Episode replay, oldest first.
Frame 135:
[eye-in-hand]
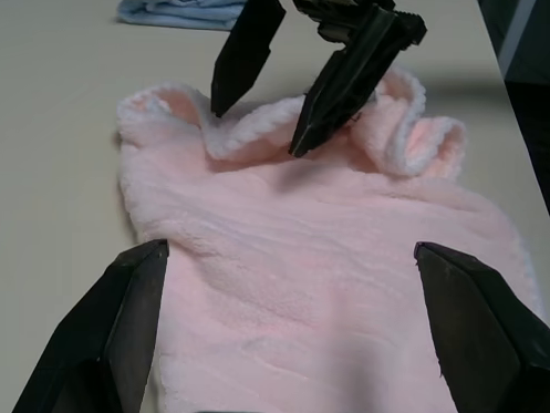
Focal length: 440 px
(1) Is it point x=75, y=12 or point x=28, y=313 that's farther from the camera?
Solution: Point x=75, y=12.
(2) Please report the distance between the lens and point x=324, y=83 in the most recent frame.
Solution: 20.8 centimetres.
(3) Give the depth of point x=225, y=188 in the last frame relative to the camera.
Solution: 26.0 centimetres.
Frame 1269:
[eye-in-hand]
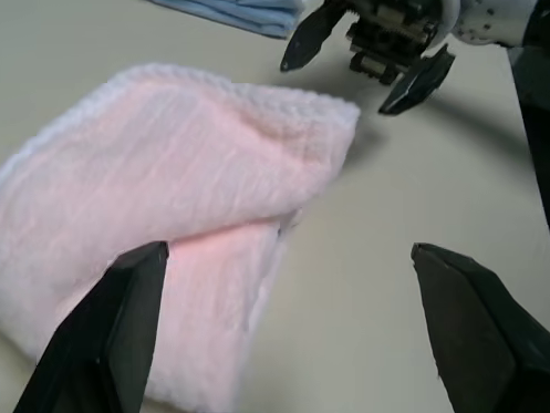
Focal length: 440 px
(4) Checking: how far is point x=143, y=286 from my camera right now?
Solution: 9.7 centimetres.
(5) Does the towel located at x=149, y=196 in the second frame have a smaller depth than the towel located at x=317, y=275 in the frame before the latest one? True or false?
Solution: True.
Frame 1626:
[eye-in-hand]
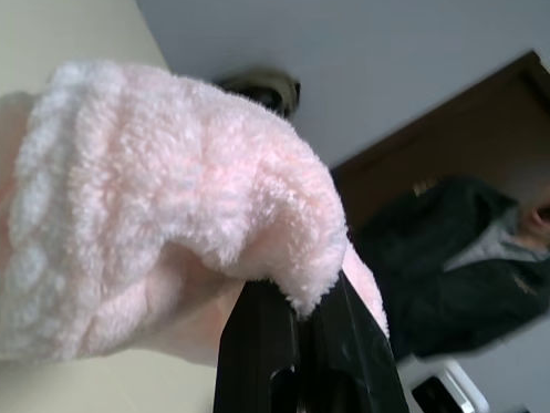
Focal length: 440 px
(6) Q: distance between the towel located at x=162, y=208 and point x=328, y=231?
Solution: 3.5 centimetres.
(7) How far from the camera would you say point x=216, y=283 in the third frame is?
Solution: 9.7 centimetres.
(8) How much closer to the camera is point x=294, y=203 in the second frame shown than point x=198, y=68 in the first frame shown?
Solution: 18.7 centimetres.
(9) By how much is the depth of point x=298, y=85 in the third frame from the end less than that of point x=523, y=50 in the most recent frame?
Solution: 102.2 centimetres.
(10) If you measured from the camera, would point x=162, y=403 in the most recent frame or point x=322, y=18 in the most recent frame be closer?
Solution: Point x=162, y=403 in the most recent frame.
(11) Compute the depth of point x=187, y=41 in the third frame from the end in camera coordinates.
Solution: 46.4 centimetres.
